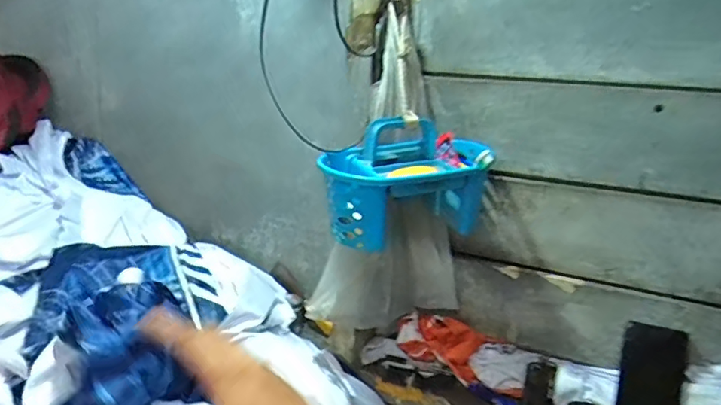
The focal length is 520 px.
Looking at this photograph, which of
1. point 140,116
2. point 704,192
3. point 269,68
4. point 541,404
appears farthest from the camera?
point 140,116

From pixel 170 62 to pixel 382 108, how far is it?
1.538ft

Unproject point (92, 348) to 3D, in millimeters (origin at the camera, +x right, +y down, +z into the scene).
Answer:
(-290, 159, 564)

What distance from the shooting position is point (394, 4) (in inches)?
27.98

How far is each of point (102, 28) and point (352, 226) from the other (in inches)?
27.73

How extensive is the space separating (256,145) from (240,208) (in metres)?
0.137

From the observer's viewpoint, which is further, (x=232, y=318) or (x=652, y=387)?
(x=232, y=318)

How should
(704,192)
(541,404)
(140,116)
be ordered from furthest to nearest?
1. (140,116)
2. (541,404)
3. (704,192)

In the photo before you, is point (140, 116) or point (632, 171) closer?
point (632, 171)

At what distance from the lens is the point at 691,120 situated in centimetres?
67.0

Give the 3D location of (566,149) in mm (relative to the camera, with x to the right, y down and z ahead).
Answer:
(291, -75, 736)

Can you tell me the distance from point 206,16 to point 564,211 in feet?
2.198

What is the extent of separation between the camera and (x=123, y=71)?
3.382ft

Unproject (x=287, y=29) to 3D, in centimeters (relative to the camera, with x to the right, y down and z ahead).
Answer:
(-11.5, -27.4, 82.6)

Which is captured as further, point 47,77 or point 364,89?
point 47,77

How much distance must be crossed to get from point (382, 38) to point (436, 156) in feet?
0.598

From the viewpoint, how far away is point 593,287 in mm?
745

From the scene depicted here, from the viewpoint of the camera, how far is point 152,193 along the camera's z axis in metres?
1.076

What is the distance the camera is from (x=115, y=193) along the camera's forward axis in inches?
39.61

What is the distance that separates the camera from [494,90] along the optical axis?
2.386 ft

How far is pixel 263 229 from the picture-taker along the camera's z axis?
0.965m

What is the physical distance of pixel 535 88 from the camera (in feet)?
2.346

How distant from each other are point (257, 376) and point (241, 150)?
63.5 cm
